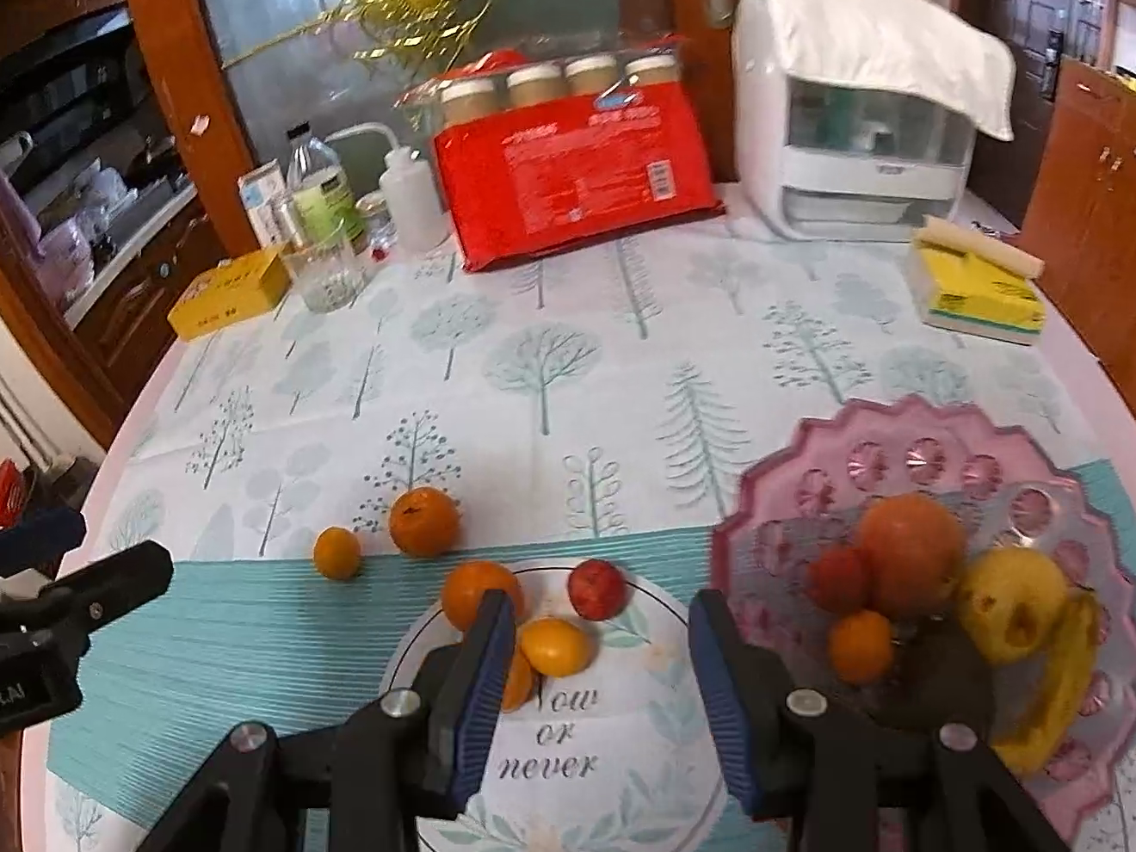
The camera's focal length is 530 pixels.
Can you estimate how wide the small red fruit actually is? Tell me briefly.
roughly 33 millimetres

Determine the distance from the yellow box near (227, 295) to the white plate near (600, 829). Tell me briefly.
Straight line: 690 millimetres.

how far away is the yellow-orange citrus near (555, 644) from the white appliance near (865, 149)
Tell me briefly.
Looks like 534 millimetres.

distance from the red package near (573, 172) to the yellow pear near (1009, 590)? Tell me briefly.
Around 504 millimetres.

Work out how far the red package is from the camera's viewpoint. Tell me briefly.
Estimated at 469 millimetres.

